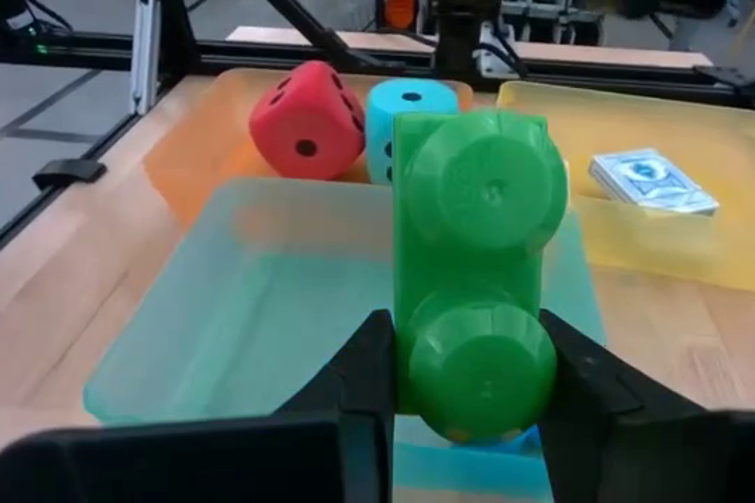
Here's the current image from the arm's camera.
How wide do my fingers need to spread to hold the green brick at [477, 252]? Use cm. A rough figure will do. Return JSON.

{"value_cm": 3}

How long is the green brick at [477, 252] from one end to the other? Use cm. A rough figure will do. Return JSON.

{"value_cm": 6}

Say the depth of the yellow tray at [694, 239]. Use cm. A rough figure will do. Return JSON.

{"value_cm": 33}

